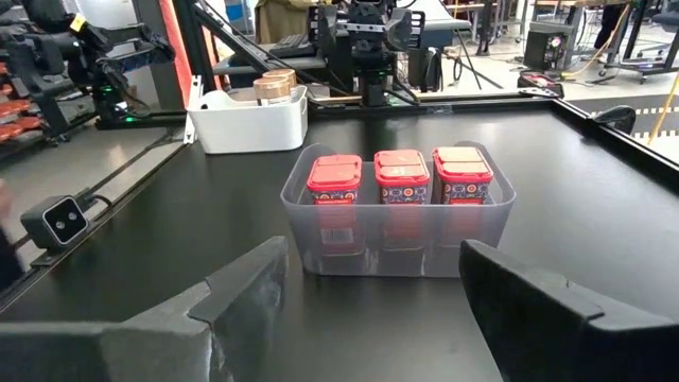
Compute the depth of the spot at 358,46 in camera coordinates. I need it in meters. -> ~0.562 m
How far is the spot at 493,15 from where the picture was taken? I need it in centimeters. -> ~465.0 cm
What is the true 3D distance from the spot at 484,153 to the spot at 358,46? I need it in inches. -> ~12.5 in
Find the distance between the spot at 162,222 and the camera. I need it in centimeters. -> ~42.9 cm
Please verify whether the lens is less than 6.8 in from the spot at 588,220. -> no
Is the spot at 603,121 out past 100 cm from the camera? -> no
